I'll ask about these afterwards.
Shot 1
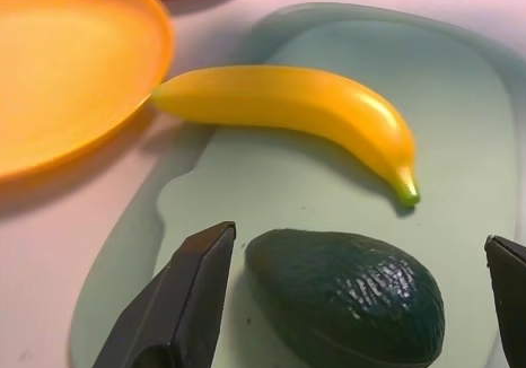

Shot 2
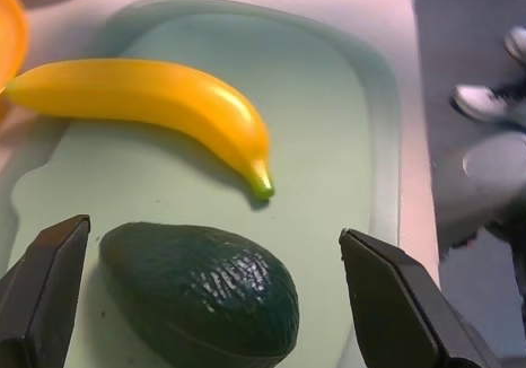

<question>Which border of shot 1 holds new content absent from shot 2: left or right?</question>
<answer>Left</answer>
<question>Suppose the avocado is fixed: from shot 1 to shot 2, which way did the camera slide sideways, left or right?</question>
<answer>Right</answer>
